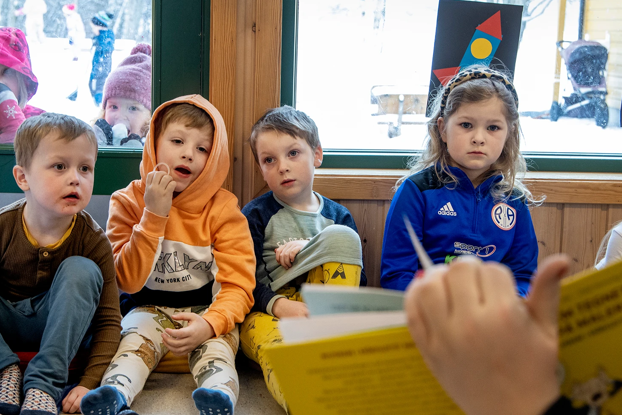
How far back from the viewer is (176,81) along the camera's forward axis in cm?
216

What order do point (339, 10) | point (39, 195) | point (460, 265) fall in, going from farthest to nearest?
point (339, 10)
point (39, 195)
point (460, 265)

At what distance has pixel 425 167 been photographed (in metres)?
2.08

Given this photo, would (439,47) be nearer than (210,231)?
No

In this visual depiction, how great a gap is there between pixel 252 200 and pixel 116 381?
0.67 metres

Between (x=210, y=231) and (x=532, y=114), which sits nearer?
(x=210, y=231)

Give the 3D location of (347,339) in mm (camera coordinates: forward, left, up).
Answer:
(582, -28, -103)

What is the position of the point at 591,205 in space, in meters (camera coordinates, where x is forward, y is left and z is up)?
(2.25, -0.83, 0.00)

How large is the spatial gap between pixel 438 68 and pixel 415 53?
0.08 meters

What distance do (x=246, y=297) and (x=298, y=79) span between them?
0.74 metres

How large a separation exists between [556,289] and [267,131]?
1.51m

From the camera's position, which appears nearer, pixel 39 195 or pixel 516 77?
pixel 39 195

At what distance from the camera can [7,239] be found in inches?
69.1

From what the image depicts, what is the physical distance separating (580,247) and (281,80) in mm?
1013

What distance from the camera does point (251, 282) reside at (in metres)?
1.88

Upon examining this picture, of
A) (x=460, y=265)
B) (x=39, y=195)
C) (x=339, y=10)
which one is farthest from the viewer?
(x=339, y=10)

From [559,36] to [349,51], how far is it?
64 centimetres

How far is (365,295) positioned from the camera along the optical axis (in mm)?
607

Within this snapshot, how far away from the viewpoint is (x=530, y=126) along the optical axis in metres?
2.38

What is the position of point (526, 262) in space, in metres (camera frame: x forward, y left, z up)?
(1.98, -0.56, -0.14)

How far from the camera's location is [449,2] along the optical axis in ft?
7.34

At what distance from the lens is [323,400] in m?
0.62

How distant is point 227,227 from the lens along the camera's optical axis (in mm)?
1915
